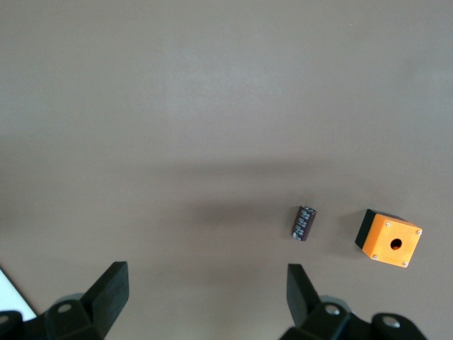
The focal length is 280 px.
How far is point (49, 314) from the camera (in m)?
0.11
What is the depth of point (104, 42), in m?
0.48
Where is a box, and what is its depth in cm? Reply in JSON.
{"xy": [389, 240], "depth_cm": 48.0}
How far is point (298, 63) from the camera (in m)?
0.48
